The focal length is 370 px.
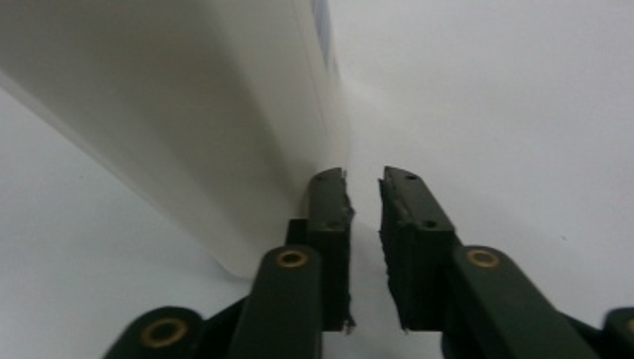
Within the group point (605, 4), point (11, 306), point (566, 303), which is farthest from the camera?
point (605, 4)

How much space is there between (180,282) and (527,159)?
131mm

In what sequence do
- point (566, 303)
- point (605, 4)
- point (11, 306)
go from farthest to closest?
point (605, 4)
point (11, 306)
point (566, 303)

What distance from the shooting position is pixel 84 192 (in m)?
0.155

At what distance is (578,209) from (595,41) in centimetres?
7.9

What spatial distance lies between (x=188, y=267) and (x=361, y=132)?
8.1cm

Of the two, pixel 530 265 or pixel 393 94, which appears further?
pixel 393 94

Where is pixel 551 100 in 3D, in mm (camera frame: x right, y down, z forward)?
(91, -31, 140)

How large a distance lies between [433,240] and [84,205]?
14.0 cm

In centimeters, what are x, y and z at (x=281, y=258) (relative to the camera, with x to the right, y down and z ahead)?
(-0.7, 1.5, 6.9)

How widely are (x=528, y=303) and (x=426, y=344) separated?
0.061 metres

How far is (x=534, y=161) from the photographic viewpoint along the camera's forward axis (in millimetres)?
130

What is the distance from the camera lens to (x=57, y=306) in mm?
134

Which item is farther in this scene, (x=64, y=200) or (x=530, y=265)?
(x=64, y=200)

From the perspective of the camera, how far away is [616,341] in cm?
5.3

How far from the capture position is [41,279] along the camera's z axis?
0.458 feet

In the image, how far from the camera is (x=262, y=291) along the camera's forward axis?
6.1 centimetres

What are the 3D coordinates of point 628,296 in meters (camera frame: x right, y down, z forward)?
(0.092, 0.035, 0.106)

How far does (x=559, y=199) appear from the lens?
123 millimetres

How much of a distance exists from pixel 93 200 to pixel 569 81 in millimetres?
197

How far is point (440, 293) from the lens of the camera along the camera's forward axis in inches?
2.95

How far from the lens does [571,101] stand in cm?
13.9
